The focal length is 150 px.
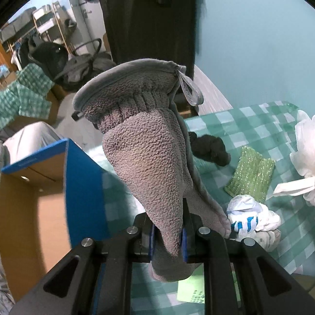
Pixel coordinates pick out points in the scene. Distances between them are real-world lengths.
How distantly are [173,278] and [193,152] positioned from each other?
20.4 centimetres

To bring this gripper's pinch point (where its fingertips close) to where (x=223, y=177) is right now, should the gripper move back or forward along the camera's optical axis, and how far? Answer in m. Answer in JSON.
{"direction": "forward", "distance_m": 0.116}

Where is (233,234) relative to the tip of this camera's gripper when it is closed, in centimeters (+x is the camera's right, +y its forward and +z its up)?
(10.0, 4.4, -7.1)

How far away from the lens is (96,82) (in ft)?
0.229

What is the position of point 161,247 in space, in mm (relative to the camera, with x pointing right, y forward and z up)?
(2, 82, -56)

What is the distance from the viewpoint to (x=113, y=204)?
0.812 feet

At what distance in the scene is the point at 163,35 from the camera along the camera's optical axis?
63.9 centimetres

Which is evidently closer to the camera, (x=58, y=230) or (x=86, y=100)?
(x=86, y=100)

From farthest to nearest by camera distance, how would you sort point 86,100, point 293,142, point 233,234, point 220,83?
point 220,83, point 293,142, point 233,234, point 86,100

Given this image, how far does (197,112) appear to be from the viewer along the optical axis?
3.792ft

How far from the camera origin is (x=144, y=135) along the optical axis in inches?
3.11

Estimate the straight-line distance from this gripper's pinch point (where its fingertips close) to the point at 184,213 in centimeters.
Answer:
4.0

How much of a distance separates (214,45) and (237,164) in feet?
2.264

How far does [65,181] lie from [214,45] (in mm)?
837

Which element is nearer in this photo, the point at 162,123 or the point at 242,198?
the point at 162,123

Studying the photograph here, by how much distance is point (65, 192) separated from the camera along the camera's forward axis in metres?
0.141

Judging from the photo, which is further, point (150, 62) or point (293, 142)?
point (293, 142)

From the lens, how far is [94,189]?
22.3 cm

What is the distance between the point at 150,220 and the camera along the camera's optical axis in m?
0.087

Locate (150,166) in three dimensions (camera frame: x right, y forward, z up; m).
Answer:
(-0.003, 0.080, -0.005)

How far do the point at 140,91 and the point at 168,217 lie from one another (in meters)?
0.074

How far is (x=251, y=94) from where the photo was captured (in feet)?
1.648

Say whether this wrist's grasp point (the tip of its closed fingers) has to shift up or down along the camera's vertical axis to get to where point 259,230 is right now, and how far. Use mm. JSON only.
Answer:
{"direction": "down", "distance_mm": 64}

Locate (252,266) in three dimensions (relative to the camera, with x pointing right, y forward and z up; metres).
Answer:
(0.040, 0.042, -0.047)

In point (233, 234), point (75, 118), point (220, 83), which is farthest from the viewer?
point (75, 118)

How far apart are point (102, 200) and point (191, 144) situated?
0.601ft

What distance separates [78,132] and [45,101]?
50.5 centimetres
